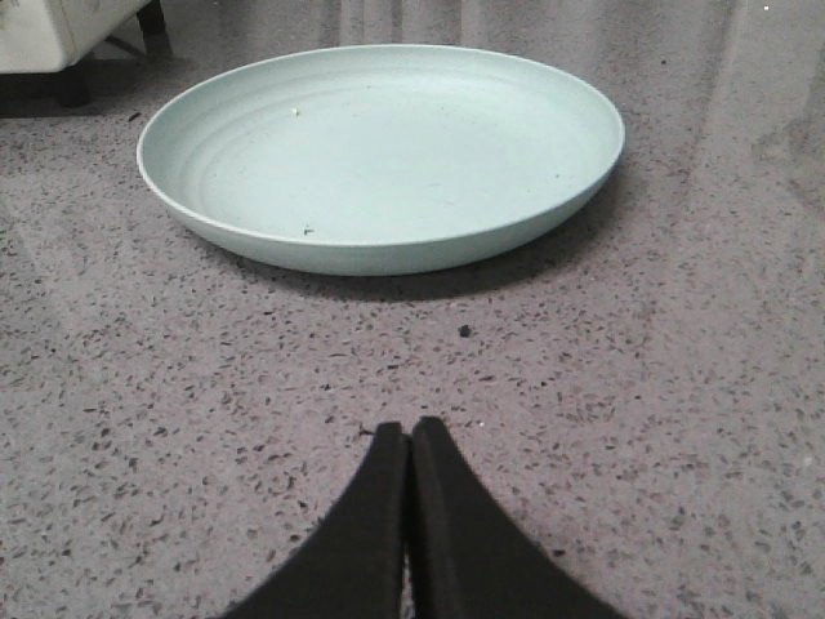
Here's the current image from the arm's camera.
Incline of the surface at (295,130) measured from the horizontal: 3 deg
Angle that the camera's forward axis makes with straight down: 51 deg
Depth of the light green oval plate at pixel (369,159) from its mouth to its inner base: 24 mm
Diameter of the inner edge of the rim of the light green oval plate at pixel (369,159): 194 mm
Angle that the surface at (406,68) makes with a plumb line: 38 deg
